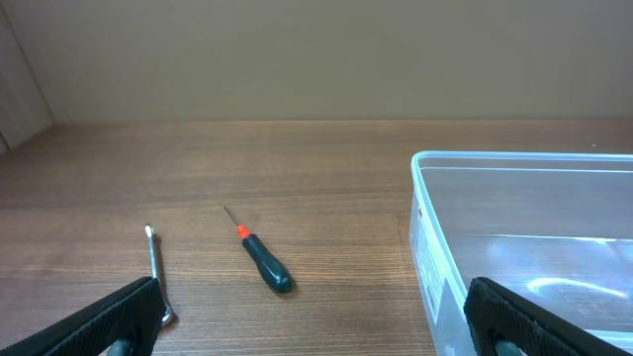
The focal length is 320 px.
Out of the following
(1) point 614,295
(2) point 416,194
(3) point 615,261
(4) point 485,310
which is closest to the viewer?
(4) point 485,310

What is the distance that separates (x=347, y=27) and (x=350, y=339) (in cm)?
47.5

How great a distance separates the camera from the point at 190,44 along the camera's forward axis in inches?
21.86

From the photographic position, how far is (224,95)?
0.606 m

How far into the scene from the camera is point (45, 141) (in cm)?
56.5

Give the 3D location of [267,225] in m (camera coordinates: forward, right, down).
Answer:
(0.371, -0.057, 0.054)

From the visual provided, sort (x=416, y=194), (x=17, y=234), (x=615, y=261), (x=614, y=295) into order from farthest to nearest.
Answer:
(x=17, y=234) > (x=615, y=261) > (x=614, y=295) > (x=416, y=194)

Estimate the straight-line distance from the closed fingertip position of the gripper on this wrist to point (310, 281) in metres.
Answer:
0.219

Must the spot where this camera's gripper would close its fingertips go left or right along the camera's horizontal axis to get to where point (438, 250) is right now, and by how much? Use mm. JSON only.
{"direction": "right", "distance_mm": 78}

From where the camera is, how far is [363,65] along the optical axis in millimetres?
570

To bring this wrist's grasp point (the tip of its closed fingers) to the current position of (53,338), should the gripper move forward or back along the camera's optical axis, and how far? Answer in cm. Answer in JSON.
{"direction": "back", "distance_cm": 3.5}

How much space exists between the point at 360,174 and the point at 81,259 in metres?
0.345

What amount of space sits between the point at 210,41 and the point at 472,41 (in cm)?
44.9

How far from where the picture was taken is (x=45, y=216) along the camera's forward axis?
0.393 m

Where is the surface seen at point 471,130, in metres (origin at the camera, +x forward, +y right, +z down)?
(0.574, 0.277, -0.088)

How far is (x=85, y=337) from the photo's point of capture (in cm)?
6.5

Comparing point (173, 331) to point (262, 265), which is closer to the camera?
point (173, 331)

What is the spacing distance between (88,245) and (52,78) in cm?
43.2

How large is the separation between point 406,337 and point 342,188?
21.2 centimetres

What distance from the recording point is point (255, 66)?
57.4cm

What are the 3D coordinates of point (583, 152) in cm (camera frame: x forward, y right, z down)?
(50.3, 42.2, -4.1)

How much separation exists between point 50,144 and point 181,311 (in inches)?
18.88

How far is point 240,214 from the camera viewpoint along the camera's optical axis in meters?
0.390

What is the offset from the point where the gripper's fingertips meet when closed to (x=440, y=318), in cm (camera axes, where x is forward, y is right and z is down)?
(13.3, 8.9, 6.7)

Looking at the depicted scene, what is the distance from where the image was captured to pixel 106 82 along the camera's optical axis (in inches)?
23.47

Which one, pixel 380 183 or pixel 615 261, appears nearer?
pixel 615 261

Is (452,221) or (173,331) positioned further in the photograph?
(452,221)
